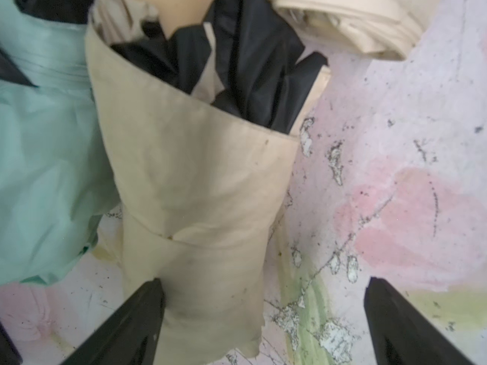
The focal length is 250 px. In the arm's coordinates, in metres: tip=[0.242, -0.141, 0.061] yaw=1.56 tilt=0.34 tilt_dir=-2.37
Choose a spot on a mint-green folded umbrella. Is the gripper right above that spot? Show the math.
Mint-green folded umbrella: pixel (6, 165)
Going straight down, the gripper lands at: (286, 227)
Gap right in the picture: about -0.089 m
Gap up in the picture: about 0.047 m
Picture right, in the arm's axes = (cos(yaw), sin(yaw)) = (cos(1.56), sin(1.56)) = (0.011, 1.000)
Picture up, in the arm's axes = (-sin(yaw), cos(yaw)) = (-1.000, 0.011)
Move = gap right * picture right + gap up * picture up = -0.089 * (0.011, 1.000) + 0.047 * (-1.000, 0.011) = (-0.048, -0.088) m
New position = tip + move = (0.242, -0.141) + (-0.048, -0.088) = (0.194, -0.229) m
Length of the move = sqrt((-0.048)^2 + (-0.088)^2) = 0.100 m
Lined up (within 0.02 m)? 0.100 >= 0.02, so no
